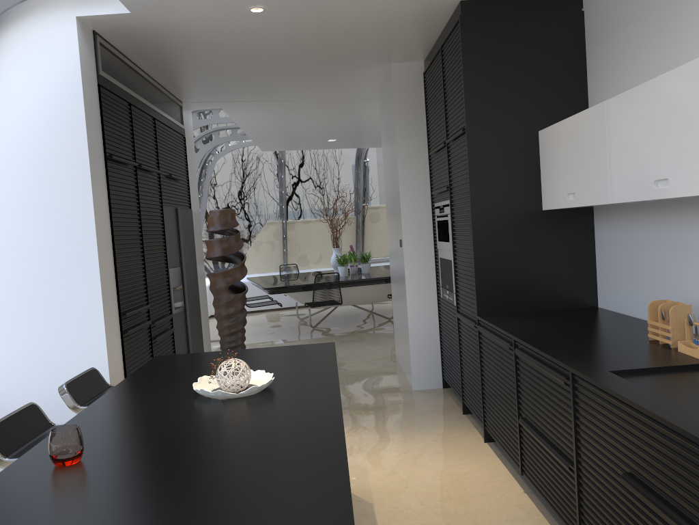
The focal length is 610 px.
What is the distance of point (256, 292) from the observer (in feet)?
38.2

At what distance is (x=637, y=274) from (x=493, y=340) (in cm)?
91

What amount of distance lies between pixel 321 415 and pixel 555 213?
255cm

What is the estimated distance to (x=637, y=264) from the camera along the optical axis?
3.49m

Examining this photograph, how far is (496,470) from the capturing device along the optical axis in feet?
11.8

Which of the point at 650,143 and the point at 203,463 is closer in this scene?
the point at 203,463

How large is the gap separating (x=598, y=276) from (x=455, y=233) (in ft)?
3.42

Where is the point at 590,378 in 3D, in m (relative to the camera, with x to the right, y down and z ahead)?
(0.92, 0.44, 2.30)

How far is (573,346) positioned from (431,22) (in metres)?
2.58

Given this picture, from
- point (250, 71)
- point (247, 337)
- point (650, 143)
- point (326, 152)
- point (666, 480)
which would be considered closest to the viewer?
point (666, 480)

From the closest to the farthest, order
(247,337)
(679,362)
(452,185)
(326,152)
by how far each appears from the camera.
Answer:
(679,362) → (452,185) → (247,337) → (326,152)

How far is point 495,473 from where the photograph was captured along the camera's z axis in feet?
11.7

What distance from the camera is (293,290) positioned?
8.52m

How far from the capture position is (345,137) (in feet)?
30.8

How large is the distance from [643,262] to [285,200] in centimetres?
872

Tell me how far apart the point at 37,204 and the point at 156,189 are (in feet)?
4.62

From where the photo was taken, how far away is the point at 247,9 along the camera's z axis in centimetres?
379

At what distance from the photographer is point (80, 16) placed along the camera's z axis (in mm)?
3722

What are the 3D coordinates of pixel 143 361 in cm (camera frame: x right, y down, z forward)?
(-153, 73, 450)

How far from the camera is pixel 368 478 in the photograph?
361 centimetres

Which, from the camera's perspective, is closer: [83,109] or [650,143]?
[650,143]

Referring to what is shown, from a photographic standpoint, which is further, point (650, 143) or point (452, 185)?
point (452, 185)

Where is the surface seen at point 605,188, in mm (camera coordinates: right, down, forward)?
(1303, -377, 3077)
